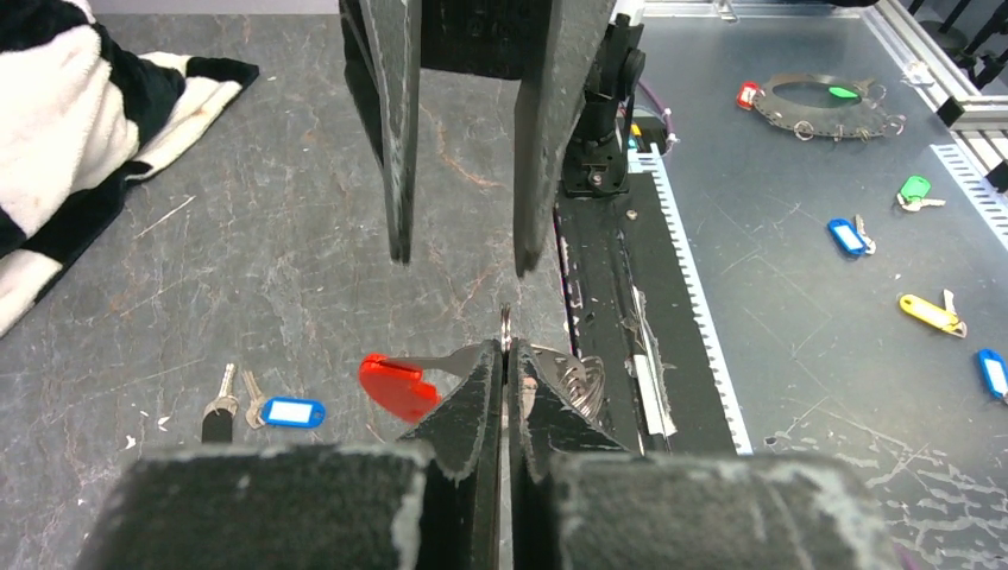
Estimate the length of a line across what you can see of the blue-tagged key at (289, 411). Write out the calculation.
Physical span ~ 4.7 cm
Edge pixels: (263, 409), (324, 415)
Span in pixels = sqrt((324 - 263)**2 + (415 - 409)**2) = 61 px
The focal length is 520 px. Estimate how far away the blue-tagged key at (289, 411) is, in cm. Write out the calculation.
Distance = focal length * physical span / span in pixels = 520 * 4.7 / 61 = 40.1 cm
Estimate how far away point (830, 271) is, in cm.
50.2
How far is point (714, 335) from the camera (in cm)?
45.8
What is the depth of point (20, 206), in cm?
43.5
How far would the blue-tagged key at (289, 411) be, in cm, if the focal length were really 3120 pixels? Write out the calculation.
Distance = focal length * physical span / span in pixels = 3120 * 4.7 / 61 = 240.4 cm
